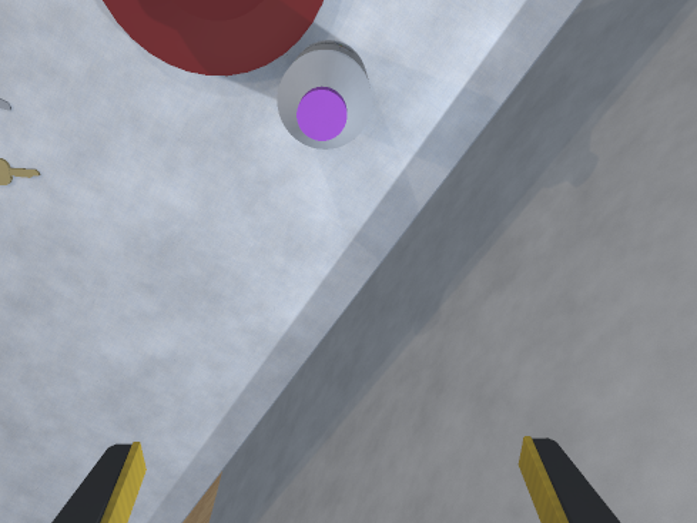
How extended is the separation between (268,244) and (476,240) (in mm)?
291

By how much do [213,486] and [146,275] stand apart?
5.223 feet

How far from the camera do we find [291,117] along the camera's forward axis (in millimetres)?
370

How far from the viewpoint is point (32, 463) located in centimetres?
66.2

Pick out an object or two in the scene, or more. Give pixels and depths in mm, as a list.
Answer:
- key (3, 171): 507 mm
- plate (218, 7): 452 mm
- bottle (322, 101): 335 mm

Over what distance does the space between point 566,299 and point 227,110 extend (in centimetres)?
33.4

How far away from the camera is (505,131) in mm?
822

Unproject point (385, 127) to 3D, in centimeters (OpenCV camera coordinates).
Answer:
(3.2, -11.7, 49.7)

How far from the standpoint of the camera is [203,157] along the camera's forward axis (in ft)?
1.663

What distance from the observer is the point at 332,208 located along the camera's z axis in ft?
1.732

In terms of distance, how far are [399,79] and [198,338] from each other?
1.068ft

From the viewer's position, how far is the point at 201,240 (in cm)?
54.1

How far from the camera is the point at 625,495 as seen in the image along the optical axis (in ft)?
1.124

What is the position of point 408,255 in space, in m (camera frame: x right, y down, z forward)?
(0.094, -0.009, 0.902)

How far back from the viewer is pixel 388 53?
471mm
